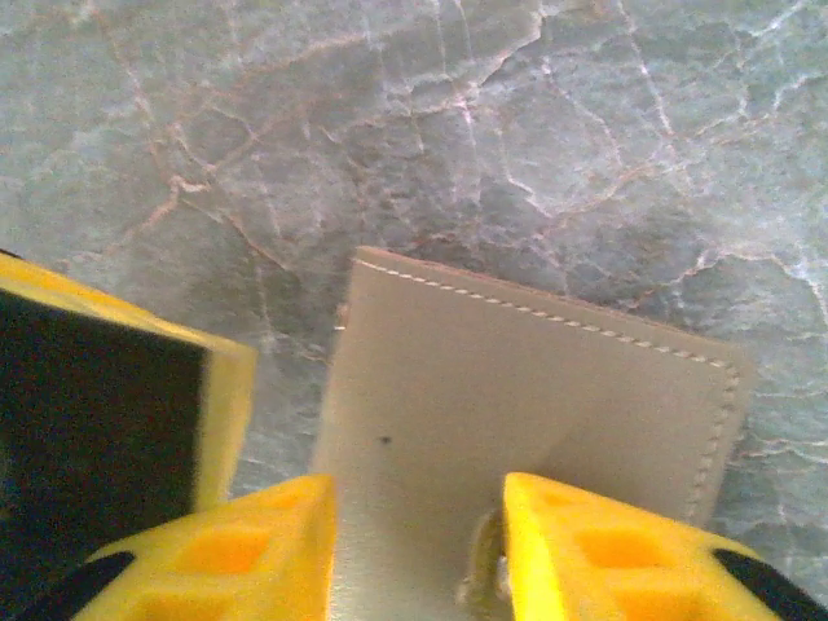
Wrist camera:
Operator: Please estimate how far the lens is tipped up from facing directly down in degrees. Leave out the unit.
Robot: 23
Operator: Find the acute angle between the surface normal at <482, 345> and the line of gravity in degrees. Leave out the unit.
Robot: 7
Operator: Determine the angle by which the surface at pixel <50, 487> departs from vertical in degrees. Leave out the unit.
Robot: 6
